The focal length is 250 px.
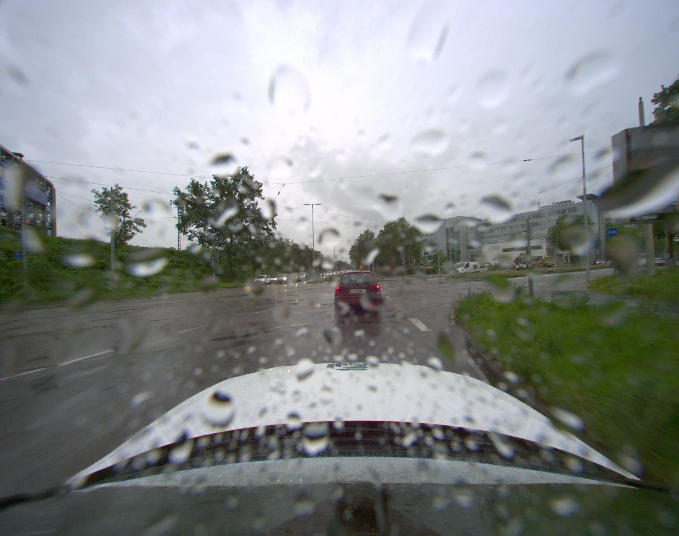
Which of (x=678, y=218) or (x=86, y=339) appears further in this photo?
(x=678, y=218)

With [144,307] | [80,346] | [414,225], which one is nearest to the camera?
[80,346]

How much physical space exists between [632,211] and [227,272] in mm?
54916

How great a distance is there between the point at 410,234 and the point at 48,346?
66878 millimetres

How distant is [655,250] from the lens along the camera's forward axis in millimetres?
14143

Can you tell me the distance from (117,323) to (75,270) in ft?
75.9

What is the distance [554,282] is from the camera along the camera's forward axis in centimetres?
1803

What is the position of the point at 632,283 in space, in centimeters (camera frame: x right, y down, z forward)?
(1235, 72, 1088)

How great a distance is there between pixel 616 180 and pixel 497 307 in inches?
228

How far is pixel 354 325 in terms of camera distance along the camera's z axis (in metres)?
8.10

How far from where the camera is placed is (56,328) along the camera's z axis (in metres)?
8.04

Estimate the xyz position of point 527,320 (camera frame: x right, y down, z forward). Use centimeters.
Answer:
(398, 116, 552)

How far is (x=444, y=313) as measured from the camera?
8.18m

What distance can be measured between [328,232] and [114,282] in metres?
22.4

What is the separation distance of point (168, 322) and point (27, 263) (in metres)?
19.4

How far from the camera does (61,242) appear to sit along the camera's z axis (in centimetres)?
2746

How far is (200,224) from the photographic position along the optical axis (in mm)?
40386

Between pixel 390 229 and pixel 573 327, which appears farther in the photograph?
pixel 390 229

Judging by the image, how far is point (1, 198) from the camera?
165 ft

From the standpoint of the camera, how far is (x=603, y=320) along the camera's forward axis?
4.39m

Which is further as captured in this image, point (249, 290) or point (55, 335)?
point (249, 290)

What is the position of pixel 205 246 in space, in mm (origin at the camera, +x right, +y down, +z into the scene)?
(-27374, -3942, 50060)

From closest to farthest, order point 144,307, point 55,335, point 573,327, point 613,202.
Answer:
point 573,327 < point 55,335 < point 613,202 < point 144,307
